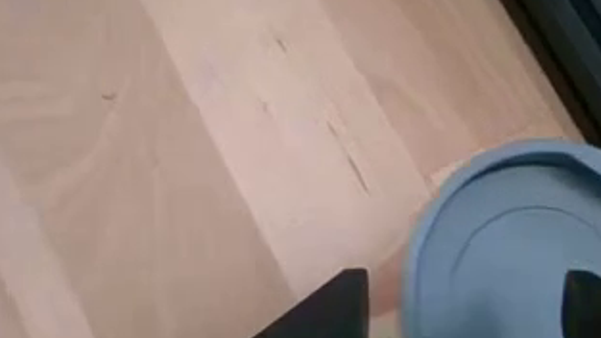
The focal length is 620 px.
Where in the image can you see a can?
(505, 292)

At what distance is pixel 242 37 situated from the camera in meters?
0.189

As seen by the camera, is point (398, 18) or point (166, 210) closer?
point (166, 210)

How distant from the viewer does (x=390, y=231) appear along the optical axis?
17.4 cm

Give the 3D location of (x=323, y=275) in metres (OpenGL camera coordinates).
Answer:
(0.007, -0.029, -0.170)

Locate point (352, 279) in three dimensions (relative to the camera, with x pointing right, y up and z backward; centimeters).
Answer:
(0.9, -1.8, -10.2)

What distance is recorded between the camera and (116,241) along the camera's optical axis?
171 mm

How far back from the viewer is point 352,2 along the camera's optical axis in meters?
0.195

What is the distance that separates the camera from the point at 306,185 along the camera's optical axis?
0.581 ft

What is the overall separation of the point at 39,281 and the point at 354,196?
0.083m

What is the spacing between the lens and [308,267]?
170mm

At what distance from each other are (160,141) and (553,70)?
0.121 m

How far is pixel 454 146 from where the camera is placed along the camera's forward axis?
18.3 cm

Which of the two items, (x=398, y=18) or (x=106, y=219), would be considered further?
(x=398, y=18)

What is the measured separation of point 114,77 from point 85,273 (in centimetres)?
5.4

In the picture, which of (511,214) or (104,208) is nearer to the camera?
(511,214)

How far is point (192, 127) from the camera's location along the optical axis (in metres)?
0.181

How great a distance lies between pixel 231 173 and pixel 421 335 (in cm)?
8.3
